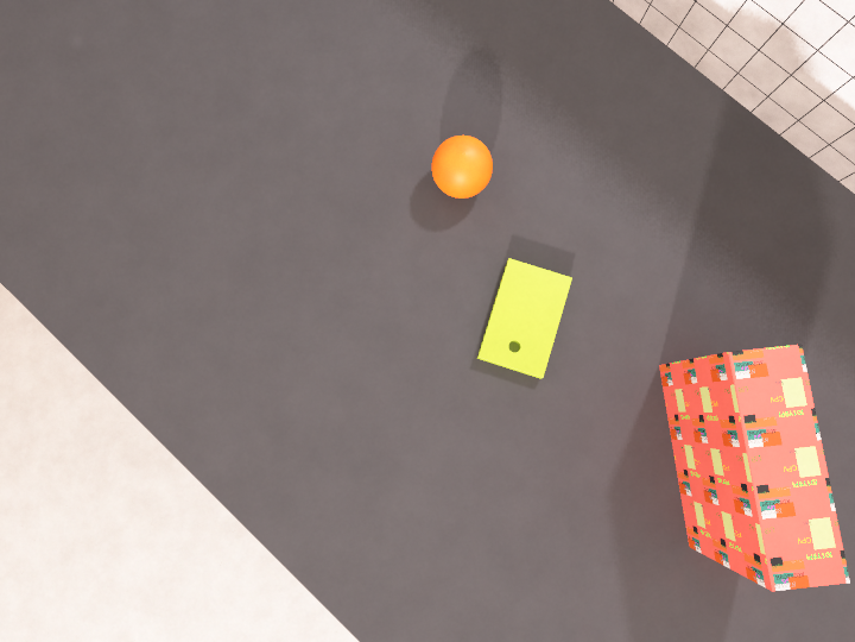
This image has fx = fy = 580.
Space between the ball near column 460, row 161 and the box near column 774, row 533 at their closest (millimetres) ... 269
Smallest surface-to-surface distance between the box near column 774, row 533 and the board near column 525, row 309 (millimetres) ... 118
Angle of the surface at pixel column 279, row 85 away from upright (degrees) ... 90
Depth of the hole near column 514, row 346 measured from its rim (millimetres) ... 12
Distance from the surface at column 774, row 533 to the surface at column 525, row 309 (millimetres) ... 299
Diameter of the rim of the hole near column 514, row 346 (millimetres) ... 13
